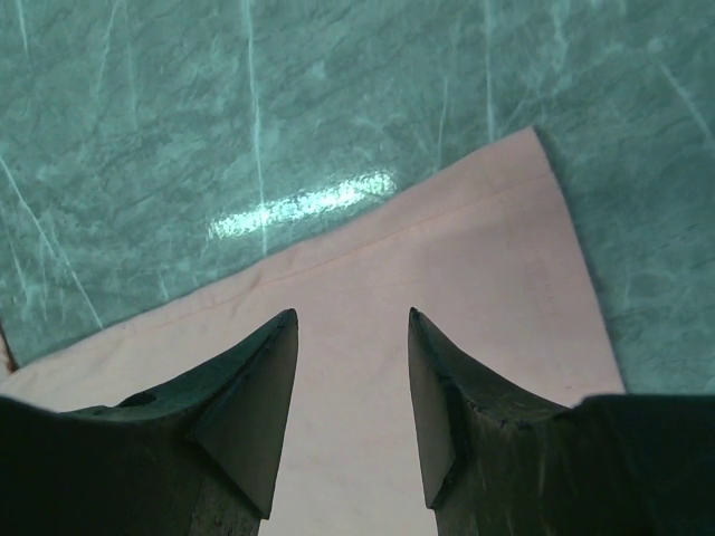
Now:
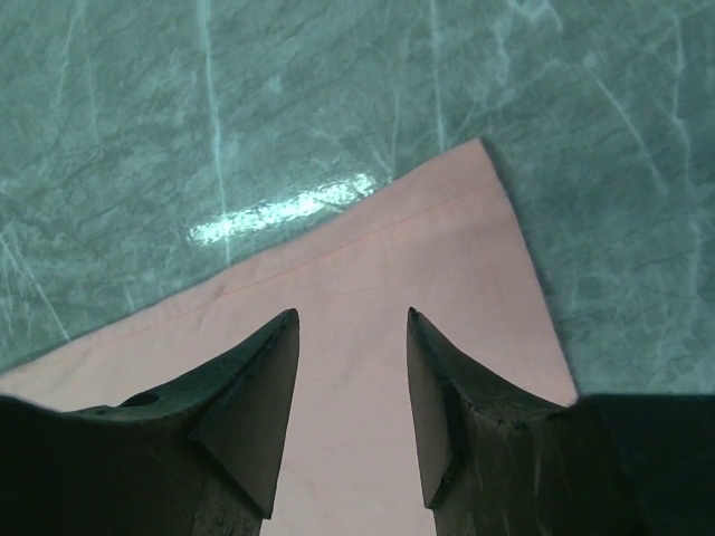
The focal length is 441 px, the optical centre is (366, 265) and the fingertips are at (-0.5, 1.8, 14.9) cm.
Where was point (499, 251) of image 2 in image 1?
[549, 245]
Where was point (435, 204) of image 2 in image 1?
[481, 196]
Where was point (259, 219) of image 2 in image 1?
[298, 209]
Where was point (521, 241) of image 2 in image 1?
[572, 235]
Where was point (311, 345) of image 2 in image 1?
[346, 339]
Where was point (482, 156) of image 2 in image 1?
[535, 145]
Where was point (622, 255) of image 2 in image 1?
[681, 251]
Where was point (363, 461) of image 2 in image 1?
[397, 458]
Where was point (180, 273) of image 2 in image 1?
[215, 262]
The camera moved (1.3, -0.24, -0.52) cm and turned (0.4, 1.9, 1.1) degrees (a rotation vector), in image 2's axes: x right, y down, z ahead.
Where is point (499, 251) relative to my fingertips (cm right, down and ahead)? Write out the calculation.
Same point in image 1: (549, 245)
Lens distortion: small
Without the rotation = (549, 245) rotated by (-0.4, -1.9, -1.1) degrees = (532, 245)
Shift in x = 532 - 499 = 33 px
Pixels from centre = 532 - 366 = 166 px
Depth = (focal length × move right - pixels from centre × move ahead) / shift = (441 × 1.3 - 166 × (-0.52)) / 33 = (573.3 - (-86.32)) / 33 = 659.62 / 33 = 20.0 cm
Right of the camera = (x - centre x) × depth / focal length = (499 - 366) × 20.0 / 441 = 6.0 cm
Down from the camera = (y - centre y) × depth / focal length = (251 - 265) × 20.0 / 441 = -0.6 cm
Offset = (right, down, depth) - fingertips = (6.0, -0.6, 20.0) - (-0.5, 1.8, 14.9) = (6.5, -2.4, 5.1) cm
Between the fingers? no
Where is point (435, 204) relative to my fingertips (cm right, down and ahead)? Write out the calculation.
Same point in image 1: (481, 196)
Lens distortion: small
Without the rotation = (481, 196) rotated by (-0.4, -1.9, -1.1) degrees = (464, 198)
Shift in x = 464 - 435 = 29 px
Pixels from centre = 464 - 366 = 98 px
Depth = (focal length × move right - pixels from centre × move ahead) / shift = (441 × 1.3 - 98 × (-0.52)) / 29 = (573.3 - (-50.96)) / 29 = 624.26 / 29 = 21.5 cm
Right of the camera = (x - centre x) × depth / focal length = (435 - 366) × 21.5 / 441 = 3.4 cm
Down from the camera = (y - centre y) × depth / focal length = (204 - 265) × 21.5 / 441 = -3.0 cm
Offset = (right, down, depth) - fingertips = (3.4, -3.0, 21.5) - (-0.5, 1.8, 14.9) = (3.9, -4.8, 6.6) cm
Between the fingers? no
